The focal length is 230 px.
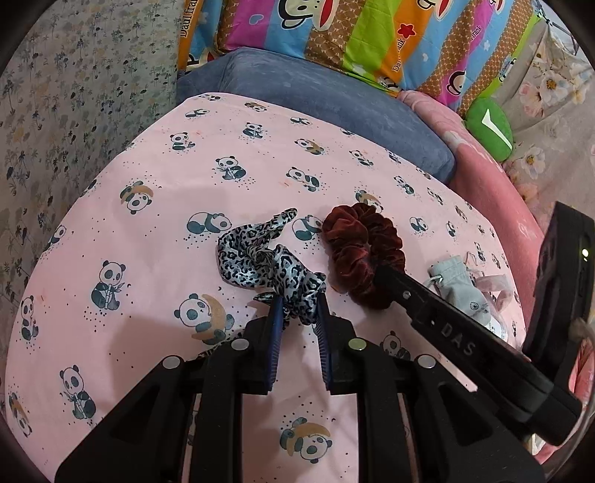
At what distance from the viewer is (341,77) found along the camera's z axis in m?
0.62

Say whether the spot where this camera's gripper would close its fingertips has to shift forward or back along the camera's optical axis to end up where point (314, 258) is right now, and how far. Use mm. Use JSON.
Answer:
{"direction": "forward", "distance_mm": 47}

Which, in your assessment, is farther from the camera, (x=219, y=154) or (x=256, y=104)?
(x=256, y=104)

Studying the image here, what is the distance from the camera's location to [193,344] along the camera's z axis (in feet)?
0.38

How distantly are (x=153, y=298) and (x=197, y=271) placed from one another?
36 mm

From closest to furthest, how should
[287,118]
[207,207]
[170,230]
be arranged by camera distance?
[170,230] → [207,207] → [287,118]

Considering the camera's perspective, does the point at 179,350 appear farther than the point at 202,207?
No

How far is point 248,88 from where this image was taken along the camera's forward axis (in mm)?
358

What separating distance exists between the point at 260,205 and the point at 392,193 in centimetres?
17.3

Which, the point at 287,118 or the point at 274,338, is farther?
the point at 287,118

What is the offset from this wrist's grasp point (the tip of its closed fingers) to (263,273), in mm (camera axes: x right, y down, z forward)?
(-21, -15, 9)

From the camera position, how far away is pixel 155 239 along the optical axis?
0.466 feet

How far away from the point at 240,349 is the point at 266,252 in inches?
2.77

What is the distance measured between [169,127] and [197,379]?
26.7cm

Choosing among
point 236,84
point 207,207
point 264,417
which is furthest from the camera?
point 236,84

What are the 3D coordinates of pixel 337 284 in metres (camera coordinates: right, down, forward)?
(0.030, 0.032, 0.171)

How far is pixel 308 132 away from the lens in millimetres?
291

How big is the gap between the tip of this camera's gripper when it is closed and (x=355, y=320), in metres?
0.06

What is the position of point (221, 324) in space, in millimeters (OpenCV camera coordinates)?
(-47, 51, 129)

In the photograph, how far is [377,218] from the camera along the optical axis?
185 millimetres

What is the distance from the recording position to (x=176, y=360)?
0.06 metres

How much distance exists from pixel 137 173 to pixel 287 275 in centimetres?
17.0

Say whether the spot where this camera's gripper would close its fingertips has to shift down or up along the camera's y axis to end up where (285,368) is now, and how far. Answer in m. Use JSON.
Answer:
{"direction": "down", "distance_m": 0.043}

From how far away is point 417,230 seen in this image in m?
0.24

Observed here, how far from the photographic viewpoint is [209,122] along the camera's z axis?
0.793 feet

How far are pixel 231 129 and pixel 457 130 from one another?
0.85 meters

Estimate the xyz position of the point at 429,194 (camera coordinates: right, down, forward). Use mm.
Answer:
(203, -72, 309)
